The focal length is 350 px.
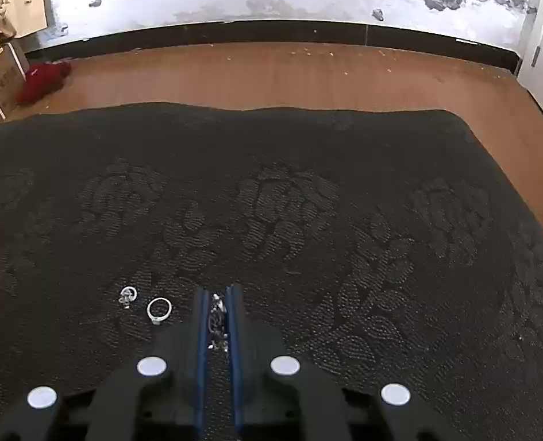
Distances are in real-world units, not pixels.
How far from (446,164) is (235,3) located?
1301 millimetres

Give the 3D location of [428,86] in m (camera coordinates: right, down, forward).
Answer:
(0.634, -0.511, 1.220)

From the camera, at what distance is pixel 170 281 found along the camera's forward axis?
0.270 metres

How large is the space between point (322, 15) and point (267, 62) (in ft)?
1.106

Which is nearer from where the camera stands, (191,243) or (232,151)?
(191,243)

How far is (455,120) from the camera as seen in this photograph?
395mm

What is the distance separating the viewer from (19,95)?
121.2 centimetres

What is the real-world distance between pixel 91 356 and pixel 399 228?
0.275 meters

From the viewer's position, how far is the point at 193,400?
7.0cm

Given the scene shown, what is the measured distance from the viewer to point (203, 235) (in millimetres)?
296

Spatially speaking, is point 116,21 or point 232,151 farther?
point 116,21

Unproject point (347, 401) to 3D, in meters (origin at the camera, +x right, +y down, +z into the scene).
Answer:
(0.020, 0.043, 0.075)

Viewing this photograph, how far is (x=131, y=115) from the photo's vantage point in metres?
0.403

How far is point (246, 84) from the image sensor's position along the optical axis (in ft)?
4.014

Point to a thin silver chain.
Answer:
(216, 318)

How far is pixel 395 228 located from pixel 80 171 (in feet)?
1.080

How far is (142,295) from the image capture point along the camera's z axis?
0.262 metres
